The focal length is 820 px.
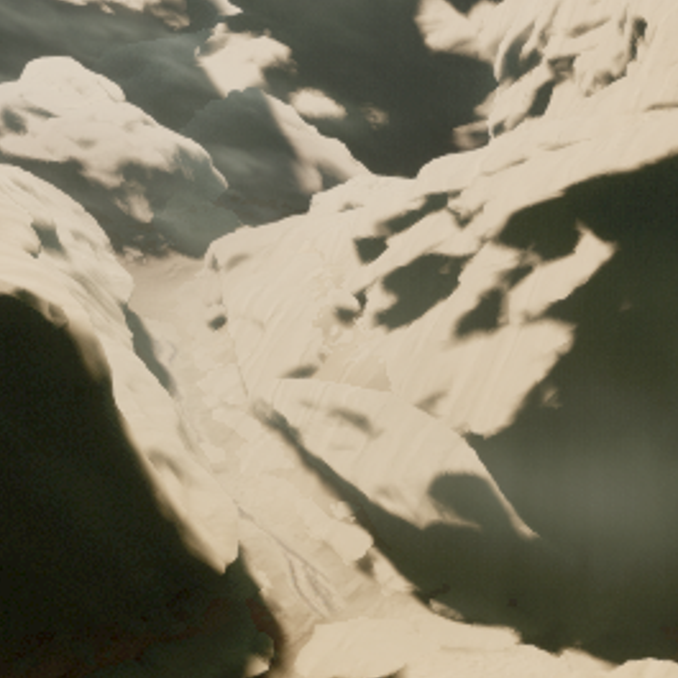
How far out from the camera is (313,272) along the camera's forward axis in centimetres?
4478

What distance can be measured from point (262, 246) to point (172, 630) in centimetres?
2973

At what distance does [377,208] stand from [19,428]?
26056 mm

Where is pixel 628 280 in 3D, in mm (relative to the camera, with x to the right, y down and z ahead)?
(10936, -2041, 31149)

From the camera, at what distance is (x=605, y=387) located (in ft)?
102

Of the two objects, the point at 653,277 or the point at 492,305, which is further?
the point at 492,305

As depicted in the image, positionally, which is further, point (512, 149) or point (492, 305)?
point (512, 149)

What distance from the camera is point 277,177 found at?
77.6 m

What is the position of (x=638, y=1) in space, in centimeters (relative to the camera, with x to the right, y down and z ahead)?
(1575, -1697, 4603)

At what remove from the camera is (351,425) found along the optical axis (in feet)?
114

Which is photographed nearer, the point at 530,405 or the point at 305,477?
the point at 530,405

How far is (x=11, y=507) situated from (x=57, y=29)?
71421 mm

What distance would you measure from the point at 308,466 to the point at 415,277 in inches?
407

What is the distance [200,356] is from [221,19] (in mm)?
53085

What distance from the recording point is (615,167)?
31.9 meters

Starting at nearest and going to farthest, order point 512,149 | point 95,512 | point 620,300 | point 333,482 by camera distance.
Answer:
1. point 95,512
2. point 620,300
3. point 333,482
4. point 512,149

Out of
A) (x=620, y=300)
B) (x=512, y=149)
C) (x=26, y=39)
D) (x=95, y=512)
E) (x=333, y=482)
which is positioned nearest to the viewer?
(x=95, y=512)

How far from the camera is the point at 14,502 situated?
19307mm

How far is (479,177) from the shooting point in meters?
38.5

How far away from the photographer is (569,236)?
32.7 metres

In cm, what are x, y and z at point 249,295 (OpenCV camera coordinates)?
(-444, -187, 4379)

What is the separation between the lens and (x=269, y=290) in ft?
144

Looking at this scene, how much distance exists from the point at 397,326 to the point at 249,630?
18.7 m
